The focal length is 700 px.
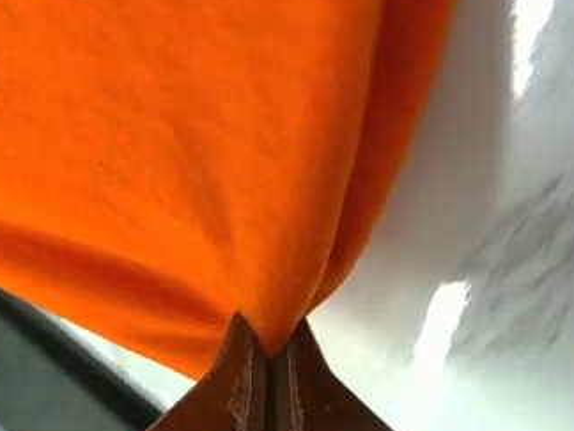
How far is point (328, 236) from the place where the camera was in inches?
5.17

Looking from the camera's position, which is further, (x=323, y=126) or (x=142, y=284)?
(x=142, y=284)

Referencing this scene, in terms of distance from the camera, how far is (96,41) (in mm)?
149

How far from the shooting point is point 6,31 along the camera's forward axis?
16.0 centimetres

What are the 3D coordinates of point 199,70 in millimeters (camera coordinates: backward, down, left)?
(-138, -29, 17)

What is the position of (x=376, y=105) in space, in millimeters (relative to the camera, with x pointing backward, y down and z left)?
(-131, -21, -17)

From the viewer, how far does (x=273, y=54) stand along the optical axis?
128 mm

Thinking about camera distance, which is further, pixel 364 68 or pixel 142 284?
pixel 142 284

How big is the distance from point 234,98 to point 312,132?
0.061 ft

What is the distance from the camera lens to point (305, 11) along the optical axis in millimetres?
123

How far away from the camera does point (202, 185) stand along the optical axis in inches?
5.54

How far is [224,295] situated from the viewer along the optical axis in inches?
5.70

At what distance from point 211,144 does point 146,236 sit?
2.8cm

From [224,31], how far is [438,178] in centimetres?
5.0

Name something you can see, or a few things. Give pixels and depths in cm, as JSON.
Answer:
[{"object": "cloth", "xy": [146, 54], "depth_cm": 14.3}]

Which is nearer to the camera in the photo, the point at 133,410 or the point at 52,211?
the point at 52,211

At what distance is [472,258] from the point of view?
0.140 metres

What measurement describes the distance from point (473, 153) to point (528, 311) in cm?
3.4
